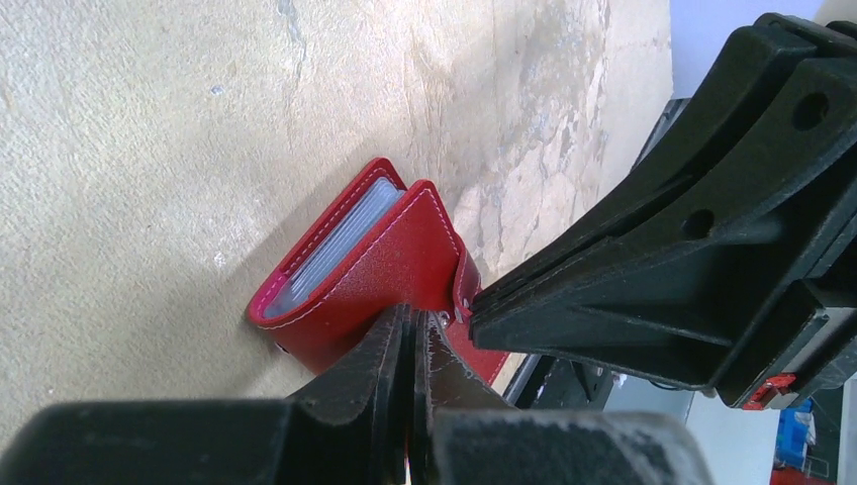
How far is the red card holder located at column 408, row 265 from where the fingertips are? Use millimeters. Leave out the unit.
18
